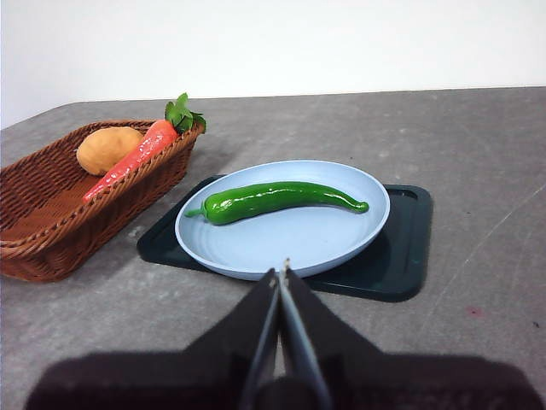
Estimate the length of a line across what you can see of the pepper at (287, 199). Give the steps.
Physical size ≈ 14.4 cm
Opposite edges: (201, 207), (348, 194)
Size in pixels = √((348 − 201)² + (207 − 194)²) = 148 px
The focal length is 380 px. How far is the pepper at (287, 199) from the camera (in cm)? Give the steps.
Depth = focal length × physical size / size in pixels = 380 × 14.4 / 148 = 37.0 cm
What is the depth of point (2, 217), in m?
0.43
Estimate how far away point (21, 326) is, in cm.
30.7
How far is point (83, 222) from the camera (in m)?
0.33
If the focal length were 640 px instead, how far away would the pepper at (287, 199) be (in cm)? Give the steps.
Depth = focal length × physical size / size in pixels = 640 × 14.4 / 148 = 62.3 cm
